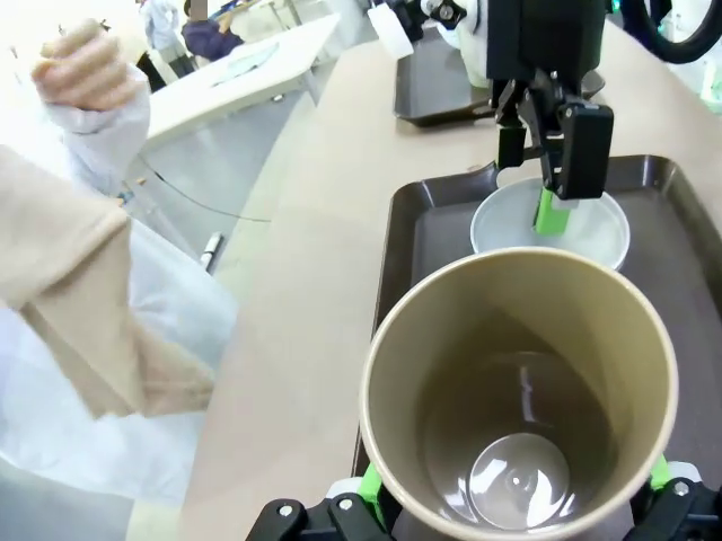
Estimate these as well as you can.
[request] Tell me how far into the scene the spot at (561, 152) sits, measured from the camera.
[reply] About 21.5 centimeters.
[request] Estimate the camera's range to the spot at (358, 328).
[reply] About 31.6 centimeters.
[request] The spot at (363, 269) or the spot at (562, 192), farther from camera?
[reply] The spot at (363, 269).
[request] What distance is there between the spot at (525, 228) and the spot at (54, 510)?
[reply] About 204.8 centimeters.
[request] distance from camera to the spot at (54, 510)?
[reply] About 121.7 centimeters.
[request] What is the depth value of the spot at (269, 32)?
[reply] About 347.6 centimeters.
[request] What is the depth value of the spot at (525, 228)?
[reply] About 29.3 centimeters.
